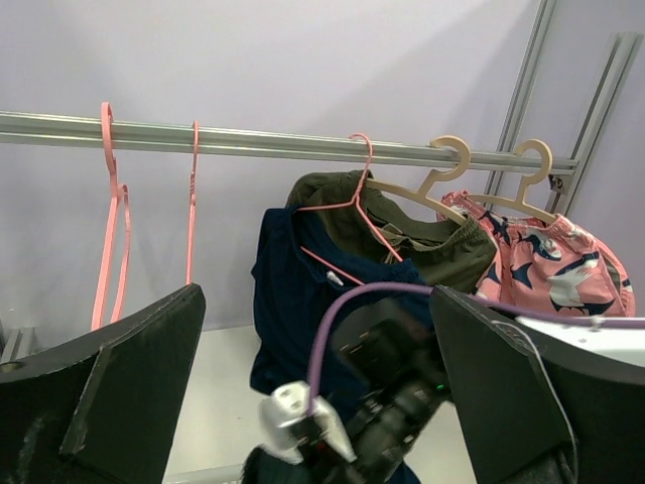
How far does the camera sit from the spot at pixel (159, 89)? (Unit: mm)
709 mm
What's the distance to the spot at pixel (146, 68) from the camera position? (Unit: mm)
687 mm
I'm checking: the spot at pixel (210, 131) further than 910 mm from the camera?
no
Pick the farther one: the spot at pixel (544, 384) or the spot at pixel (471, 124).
the spot at pixel (471, 124)
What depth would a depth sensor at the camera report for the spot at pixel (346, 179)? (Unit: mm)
667 mm
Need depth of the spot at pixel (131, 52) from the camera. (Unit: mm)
670 mm
